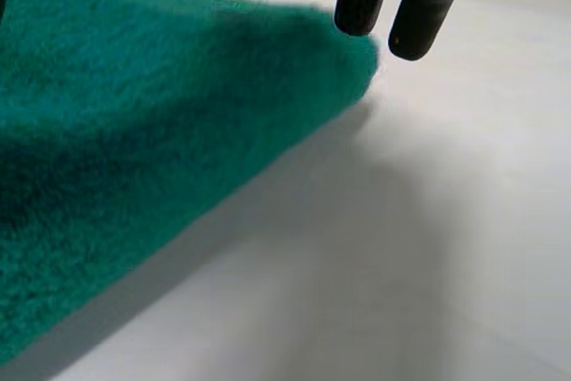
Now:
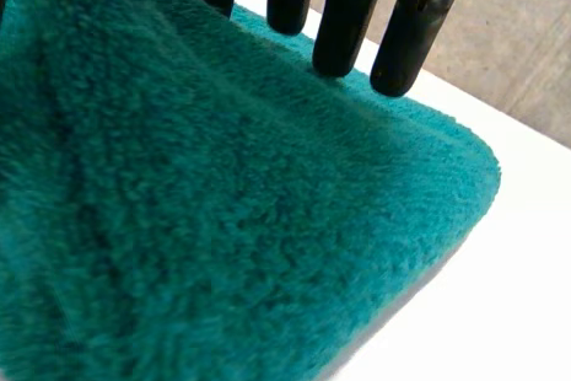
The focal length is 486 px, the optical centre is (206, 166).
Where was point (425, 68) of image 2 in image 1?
out of view
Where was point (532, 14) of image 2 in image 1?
out of view
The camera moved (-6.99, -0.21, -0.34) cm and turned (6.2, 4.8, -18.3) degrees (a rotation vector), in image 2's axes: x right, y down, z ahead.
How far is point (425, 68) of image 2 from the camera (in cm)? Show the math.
In image 1: out of view, so can't triangulate
Depth ~ 67.9 cm
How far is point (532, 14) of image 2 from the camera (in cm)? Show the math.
In image 1: out of view, so can't triangulate
Depth ~ 58.6 cm
